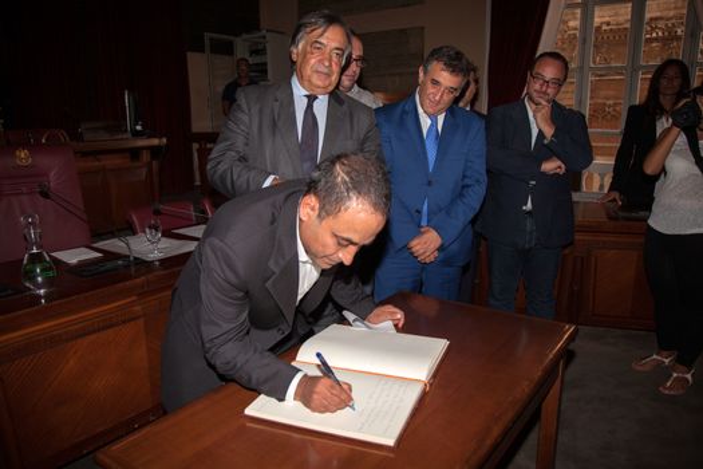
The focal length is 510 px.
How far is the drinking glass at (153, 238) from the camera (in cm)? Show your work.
Edges: (153, 218), (153, 258)
Real size across the line of sight ≈ 15.7 cm
Size in pixels = 258 − 218 = 40 px
Depth = focal length × real size / size in pixels = 510 × 15.7 / 40 = 200.2 cm
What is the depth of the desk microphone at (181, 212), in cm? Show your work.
Edges: (152, 208), (209, 216)
Real size across the line of sight ≈ 29.4 cm
Size in pixels = √((209 − 152)² + (216 − 208)²) = 58 px
Depth = focal length × real size / size in pixels = 510 × 29.4 / 58 = 258.5 cm
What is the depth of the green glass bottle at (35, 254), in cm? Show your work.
Edges: (37, 214), (37, 294)
Real size across the line of sight ≈ 26.4 cm
Size in pixels = 294 − 214 = 80 px
Depth = focal length × real size / size in pixels = 510 × 26.4 / 80 = 168.3 cm
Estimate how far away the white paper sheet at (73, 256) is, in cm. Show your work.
Edges: (49, 253), (102, 255)
Real size across the line of sight ≈ 21.1 cm
Size in pixels = √((102 − 49)² + (255 − 253)²) = 53 px
Depth = focal length × real size / size in pixels = 510 × 21.1 / 53 = 203.0 cm
